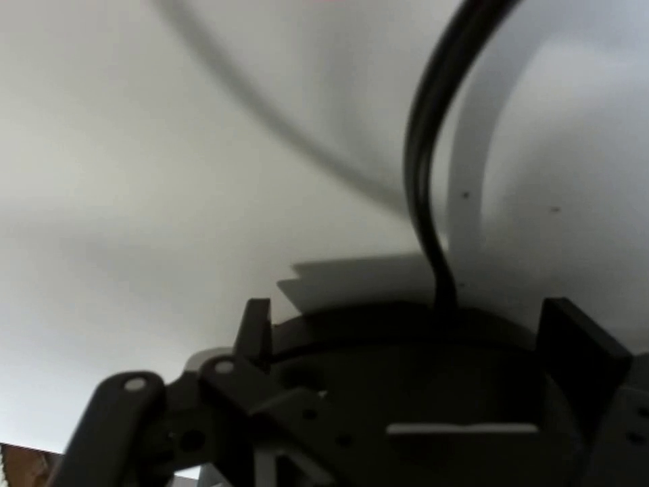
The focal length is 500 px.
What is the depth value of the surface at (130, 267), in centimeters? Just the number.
16.3
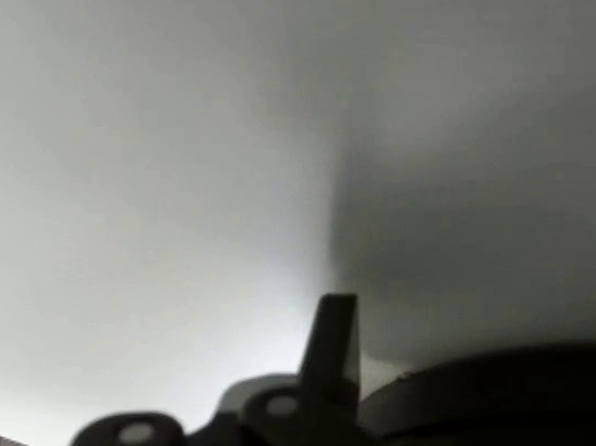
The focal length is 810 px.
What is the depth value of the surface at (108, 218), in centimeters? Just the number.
14.8
